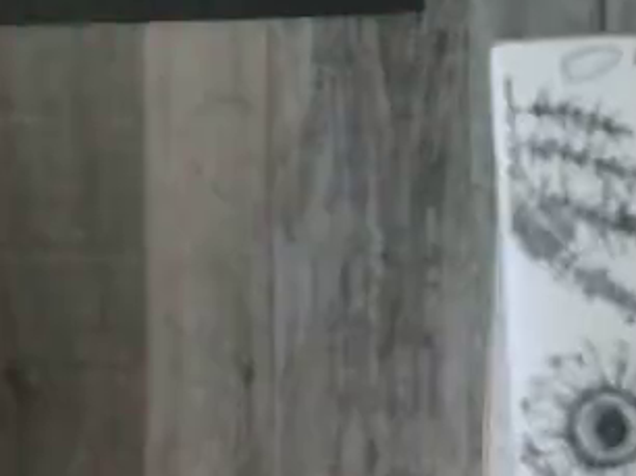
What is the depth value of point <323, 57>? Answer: Estimated at 452 millimetres.
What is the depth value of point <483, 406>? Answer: Estimated at 447 millimetres.
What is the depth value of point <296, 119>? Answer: Estimated at 455 millimetres.
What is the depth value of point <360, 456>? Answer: Estimated at 456 millimetres.
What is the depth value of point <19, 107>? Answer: Estimated at 473 millimetres.
